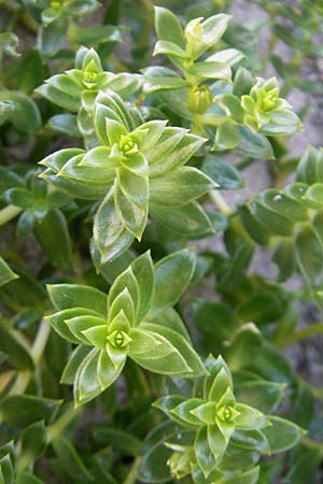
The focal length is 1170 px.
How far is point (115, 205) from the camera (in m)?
0.259
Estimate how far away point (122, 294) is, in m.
0.257
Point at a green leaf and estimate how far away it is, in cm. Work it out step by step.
Position in the image: (110, 230)
Edges: (109, 191), (113, 258)
Size in the image = sqrt((113 - 109)**2 + (258 - 191)**2) = 67 px
Actual size ~ 1.5 cm
Depth = focal length * actual size / size in the image = 1170 * 1.5 / 67 = 26.2 cm
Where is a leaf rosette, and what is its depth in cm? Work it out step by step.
Position in the image: (134, 175)
Edges: (62, 150), (211, 227)
Size in the image = sqrt((211 - 62)**2 + (227 - 150)**2) = 168 px
Actual size ~ 3.7 cm
Depth = focal length * actual size / size in the image = 1170 * 3.7 / 168 = 25.8 cm
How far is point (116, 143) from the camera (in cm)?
25.8
